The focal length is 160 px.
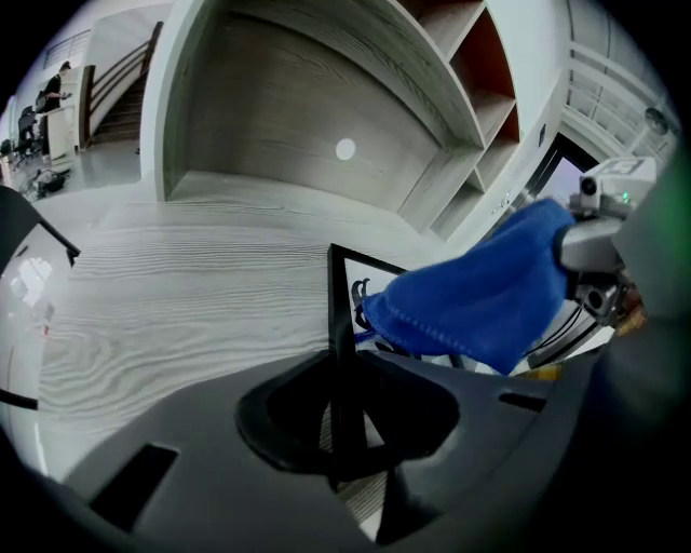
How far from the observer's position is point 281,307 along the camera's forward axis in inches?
4.87

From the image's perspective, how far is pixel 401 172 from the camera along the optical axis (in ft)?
1.427

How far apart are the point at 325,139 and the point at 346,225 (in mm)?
201

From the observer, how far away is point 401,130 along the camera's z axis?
32.3 cm

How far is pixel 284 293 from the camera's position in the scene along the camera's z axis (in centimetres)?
13.4

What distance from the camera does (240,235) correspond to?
15.5cm

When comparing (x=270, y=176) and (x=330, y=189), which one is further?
(x=330, y=189)

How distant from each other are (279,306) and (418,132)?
531mm

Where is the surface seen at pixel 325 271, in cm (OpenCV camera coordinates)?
(-2.0, -0.3, 17.7)

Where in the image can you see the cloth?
(486,298)

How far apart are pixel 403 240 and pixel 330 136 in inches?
11.35

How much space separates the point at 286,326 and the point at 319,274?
0.224ft

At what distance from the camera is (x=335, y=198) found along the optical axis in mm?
376

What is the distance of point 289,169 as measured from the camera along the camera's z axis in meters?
0.303

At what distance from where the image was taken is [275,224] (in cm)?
19.8

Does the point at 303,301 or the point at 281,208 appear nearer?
the point at 303,301

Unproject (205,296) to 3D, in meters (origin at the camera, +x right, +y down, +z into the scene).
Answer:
(-0.102, 0.017, 0.099)

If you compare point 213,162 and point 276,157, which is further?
point 276,157
